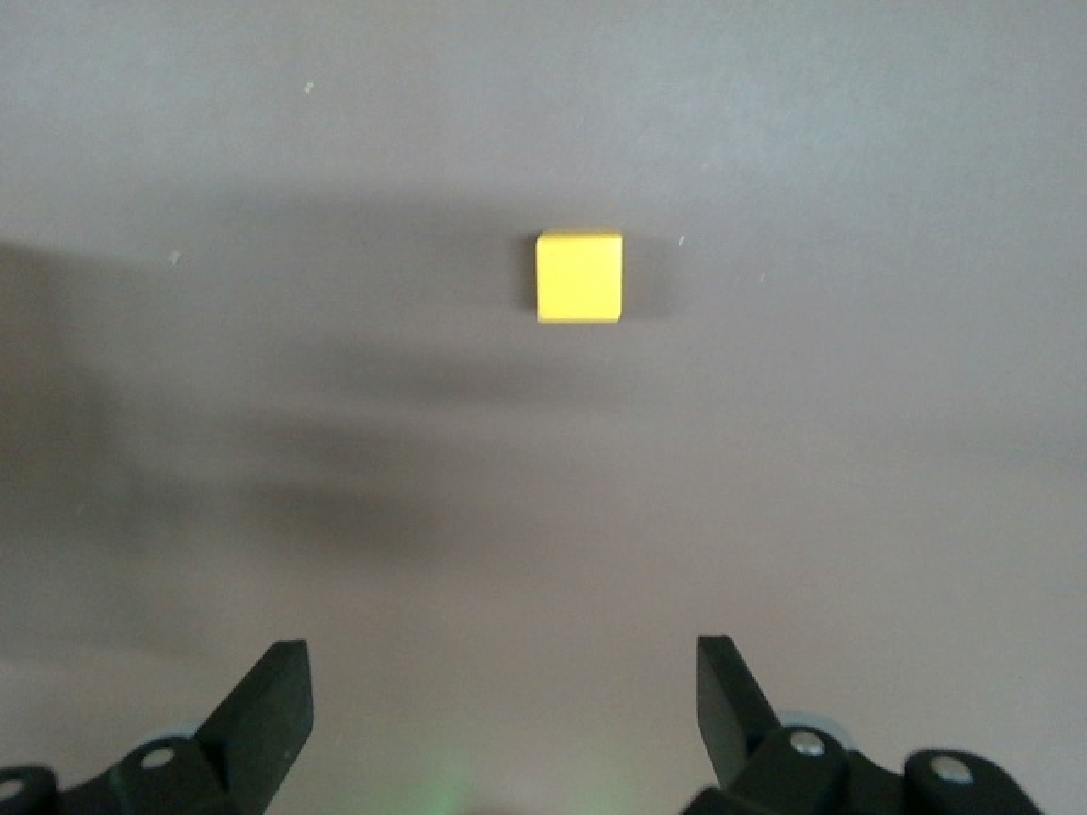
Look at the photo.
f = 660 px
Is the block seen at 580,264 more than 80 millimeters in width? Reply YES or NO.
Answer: NO.
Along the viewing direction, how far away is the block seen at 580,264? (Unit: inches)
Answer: About 15.4 inches.
